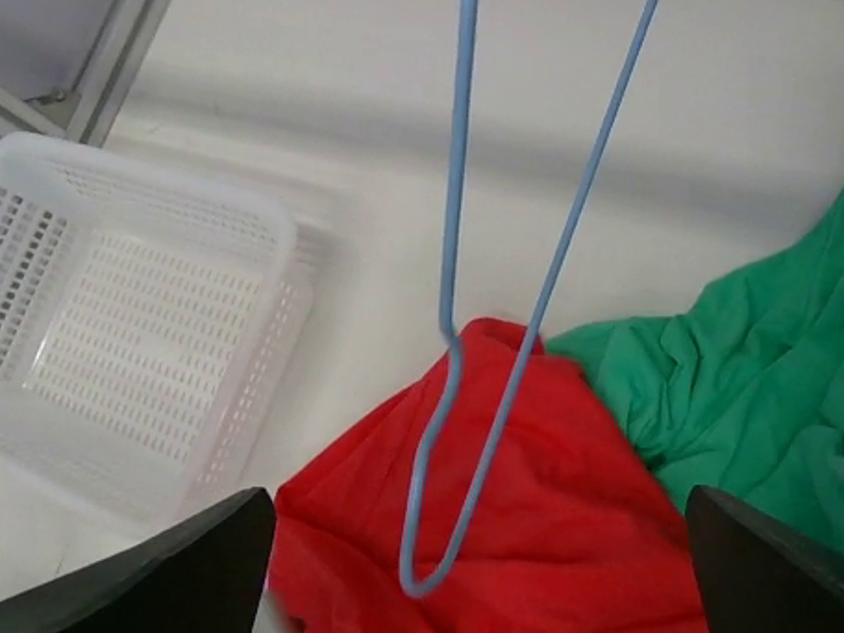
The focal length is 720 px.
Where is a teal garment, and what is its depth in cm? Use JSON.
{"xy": [824, 387], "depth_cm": 44.7}
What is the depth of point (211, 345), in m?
0.64
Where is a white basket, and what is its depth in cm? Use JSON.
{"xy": [97, 337], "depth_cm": 68.3}
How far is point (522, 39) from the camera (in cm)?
61.7
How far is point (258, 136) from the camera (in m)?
0.68
